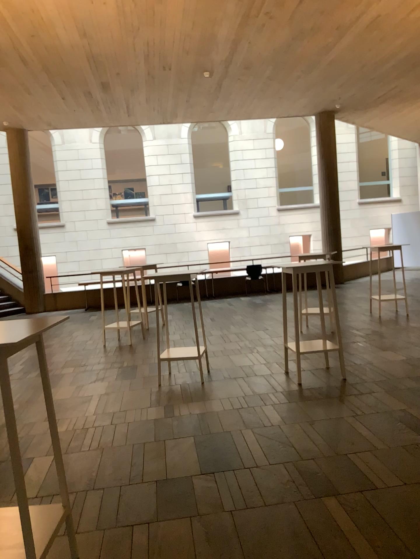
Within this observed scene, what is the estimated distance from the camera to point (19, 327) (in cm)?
193

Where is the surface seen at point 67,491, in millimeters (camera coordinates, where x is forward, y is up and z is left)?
(2855, -1304, 872)

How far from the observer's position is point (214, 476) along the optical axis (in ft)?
9.61

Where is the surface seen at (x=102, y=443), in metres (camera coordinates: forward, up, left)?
(3.57, -1.26, 0.82)

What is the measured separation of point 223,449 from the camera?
329 cm

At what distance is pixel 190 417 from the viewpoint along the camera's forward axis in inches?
156

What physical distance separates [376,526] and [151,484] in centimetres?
132

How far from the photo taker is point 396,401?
388cm

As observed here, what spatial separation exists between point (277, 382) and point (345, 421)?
3.73 ft

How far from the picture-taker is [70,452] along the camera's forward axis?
11.3 ft

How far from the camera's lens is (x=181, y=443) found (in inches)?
136

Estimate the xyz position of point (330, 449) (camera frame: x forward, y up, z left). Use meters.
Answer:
(3.15, -1.16, -0.80)

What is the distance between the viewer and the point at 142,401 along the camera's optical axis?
4445 mm

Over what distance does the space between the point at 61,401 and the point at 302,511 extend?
2.86 metres

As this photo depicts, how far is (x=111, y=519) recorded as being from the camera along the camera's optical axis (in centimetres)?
255
